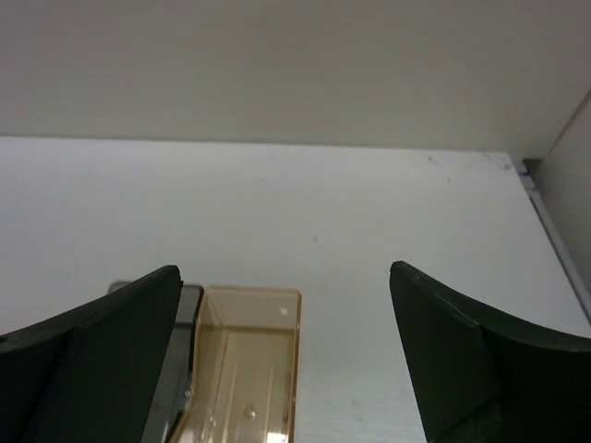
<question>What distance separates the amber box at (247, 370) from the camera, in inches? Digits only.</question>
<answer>12.5</answer>
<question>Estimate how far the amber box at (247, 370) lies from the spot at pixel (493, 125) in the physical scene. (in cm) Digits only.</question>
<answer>42.5</answer>
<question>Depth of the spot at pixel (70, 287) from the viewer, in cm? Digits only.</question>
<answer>37.3</answer>
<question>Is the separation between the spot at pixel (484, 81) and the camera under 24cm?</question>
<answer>no</answer>
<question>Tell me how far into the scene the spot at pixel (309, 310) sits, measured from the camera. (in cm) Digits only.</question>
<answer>35.4</answer>
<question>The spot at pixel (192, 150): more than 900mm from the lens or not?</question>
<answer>no</answer>
